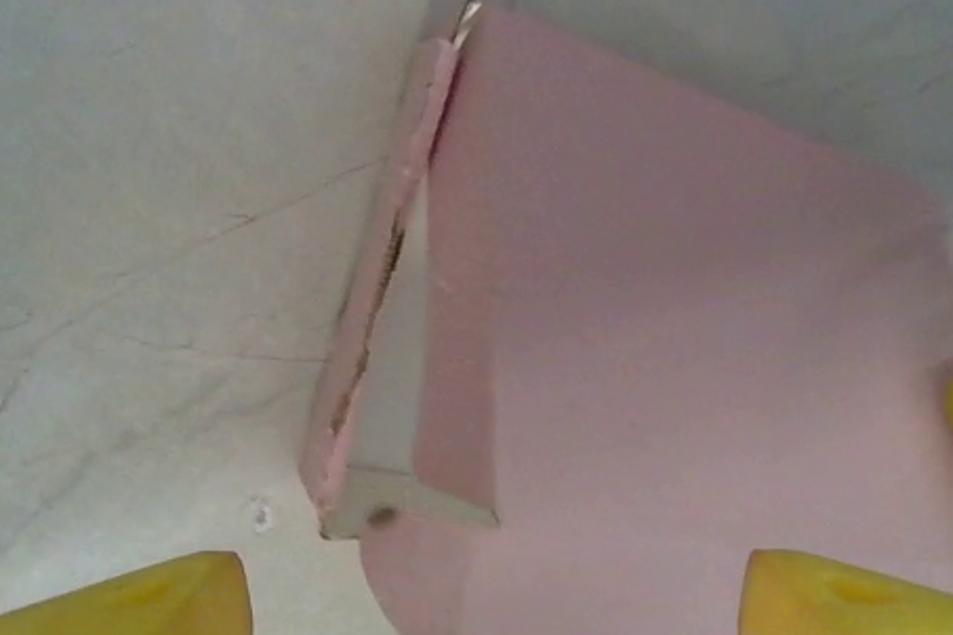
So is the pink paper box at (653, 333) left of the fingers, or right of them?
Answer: right
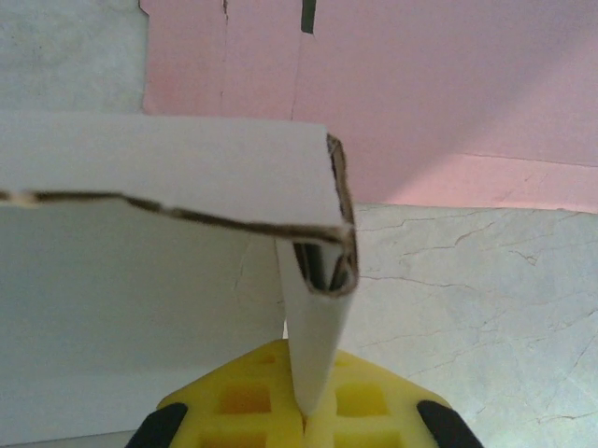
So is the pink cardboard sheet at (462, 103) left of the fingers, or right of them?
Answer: right
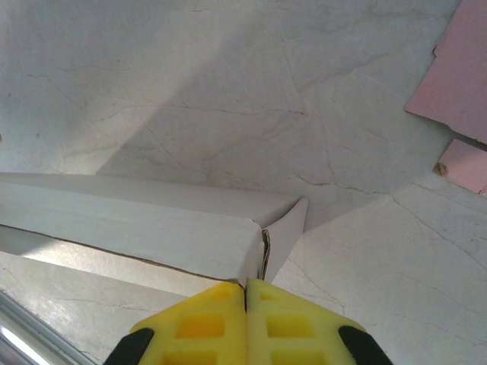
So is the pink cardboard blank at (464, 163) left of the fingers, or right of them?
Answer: right
